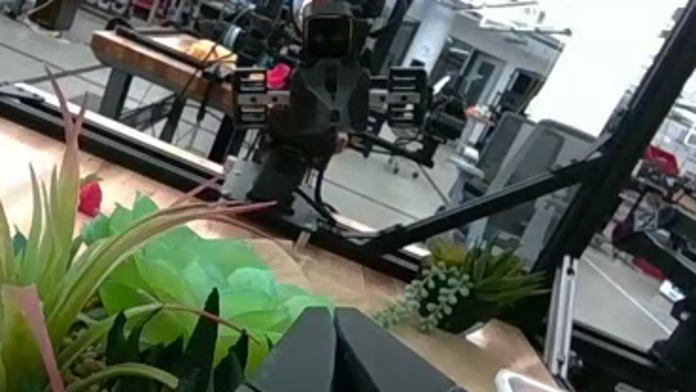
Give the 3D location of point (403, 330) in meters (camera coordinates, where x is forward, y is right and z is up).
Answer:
(0.635, 0.056, -0.139)

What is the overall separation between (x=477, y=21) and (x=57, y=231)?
13.979 feet

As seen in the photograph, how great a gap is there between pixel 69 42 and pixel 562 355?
4.913 metres

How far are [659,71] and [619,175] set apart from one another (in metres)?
0.122

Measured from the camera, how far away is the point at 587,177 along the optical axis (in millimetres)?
770

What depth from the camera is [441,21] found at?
4217 millimetres

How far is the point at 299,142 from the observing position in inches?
29.06

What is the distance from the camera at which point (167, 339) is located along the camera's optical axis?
0.502 ft

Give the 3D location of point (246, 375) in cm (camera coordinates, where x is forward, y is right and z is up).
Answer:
(16.0, -2.7, -4.8)

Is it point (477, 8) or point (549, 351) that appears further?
point (477, 8)

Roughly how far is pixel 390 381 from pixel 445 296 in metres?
0.586

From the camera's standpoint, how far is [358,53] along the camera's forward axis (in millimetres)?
611

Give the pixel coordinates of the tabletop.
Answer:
(123, 186)

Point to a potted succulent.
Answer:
[86,332]

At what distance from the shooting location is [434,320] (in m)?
0.665

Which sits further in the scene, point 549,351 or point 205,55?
point 205,55

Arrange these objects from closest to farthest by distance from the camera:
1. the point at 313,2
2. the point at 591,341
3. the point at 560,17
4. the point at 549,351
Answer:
the point at 313,2
the point at 549,351
the point at 591,341
the point at 560,17

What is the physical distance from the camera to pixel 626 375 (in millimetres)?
837

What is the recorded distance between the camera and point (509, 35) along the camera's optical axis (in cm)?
409.9
